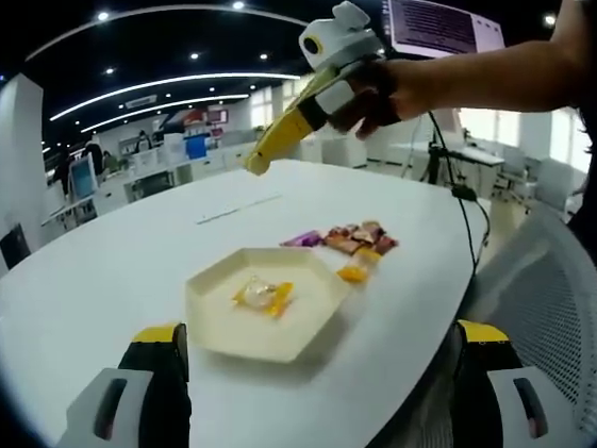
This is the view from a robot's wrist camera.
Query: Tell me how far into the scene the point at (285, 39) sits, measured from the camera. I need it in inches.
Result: around 132.9 inches
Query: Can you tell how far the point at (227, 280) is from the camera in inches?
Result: around 13.0 inches
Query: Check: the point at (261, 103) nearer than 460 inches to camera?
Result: yes
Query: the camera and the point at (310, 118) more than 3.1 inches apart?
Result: yes
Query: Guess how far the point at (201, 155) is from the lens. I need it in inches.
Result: around 94.0 inches
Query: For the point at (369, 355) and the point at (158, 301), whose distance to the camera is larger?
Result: the point at (158, 301)
